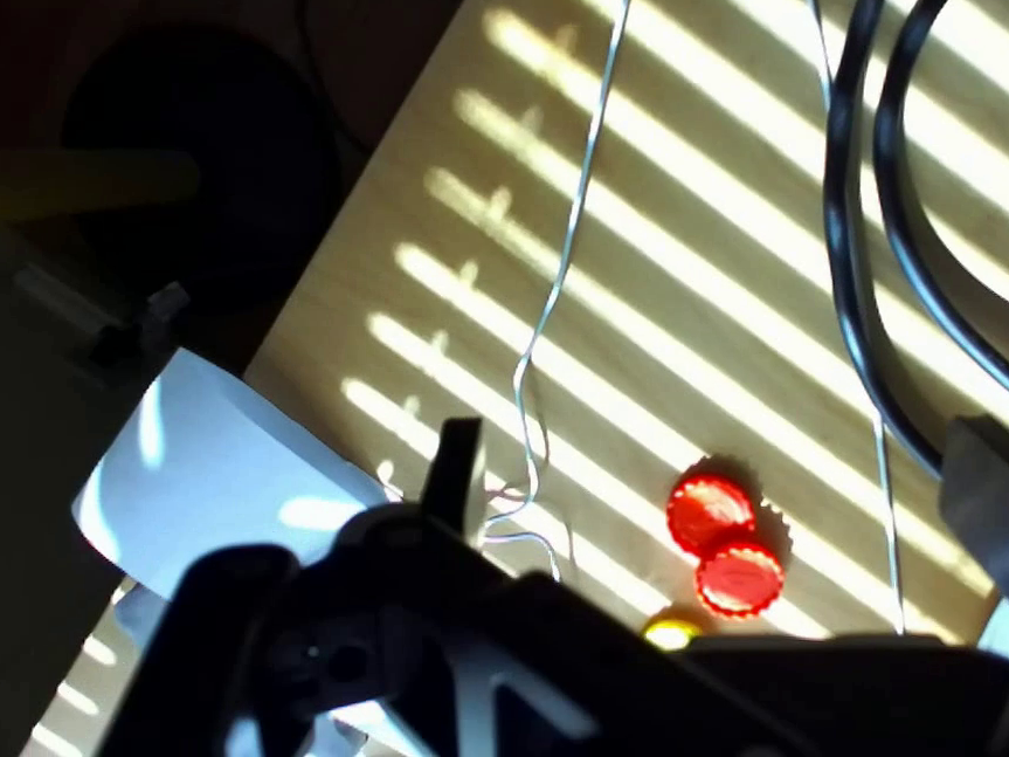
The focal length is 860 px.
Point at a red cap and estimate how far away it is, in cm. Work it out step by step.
Location: (711, 513)
Edge pixels: (669, 529), (744, 491)
Apparent size = sqrt((744 - 669)^2 + (529 - 491)^2) = 84 px
Real size: about 3.0 cm
Depth = focal length * real size / apparent size = 860 * 3.0 / 84 = 30.7 cm
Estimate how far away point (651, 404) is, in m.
0.305
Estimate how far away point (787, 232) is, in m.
0.283
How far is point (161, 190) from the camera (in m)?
0.923
